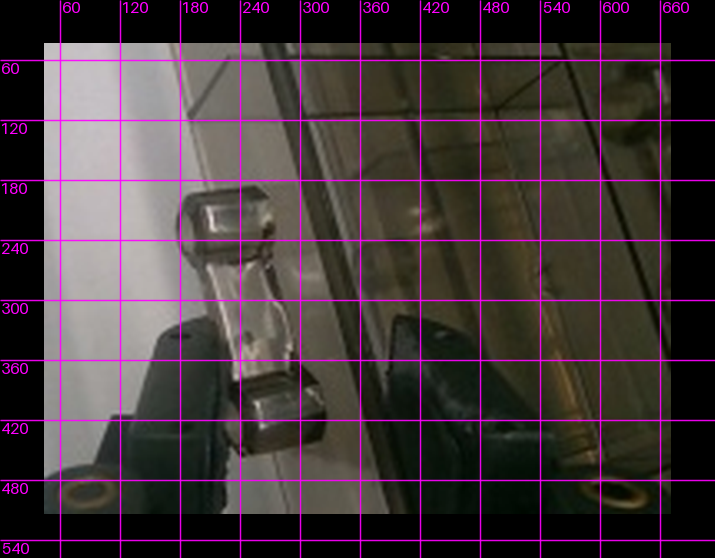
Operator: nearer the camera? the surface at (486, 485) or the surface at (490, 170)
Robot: the surface at (486, 485)
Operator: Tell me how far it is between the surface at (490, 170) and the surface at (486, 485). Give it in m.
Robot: 0.084 metres
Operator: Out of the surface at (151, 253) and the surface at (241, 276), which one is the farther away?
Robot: the surface at (151, 253)
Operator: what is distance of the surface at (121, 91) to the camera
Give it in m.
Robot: 0.158 metres
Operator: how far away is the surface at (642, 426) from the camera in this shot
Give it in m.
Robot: 0.134 metres
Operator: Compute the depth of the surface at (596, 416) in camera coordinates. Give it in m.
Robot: 0.143 metres
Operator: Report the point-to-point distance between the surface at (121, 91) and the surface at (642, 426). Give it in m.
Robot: 0.125 metres
